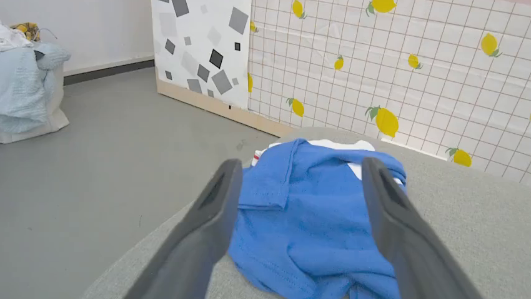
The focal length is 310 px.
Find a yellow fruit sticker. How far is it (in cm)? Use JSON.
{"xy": [385, 118], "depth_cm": 94.5}
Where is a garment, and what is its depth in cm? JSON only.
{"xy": [304, 253], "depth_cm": 26.0}
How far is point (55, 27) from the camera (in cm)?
129.9
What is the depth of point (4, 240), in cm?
71.0
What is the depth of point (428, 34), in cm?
80.1
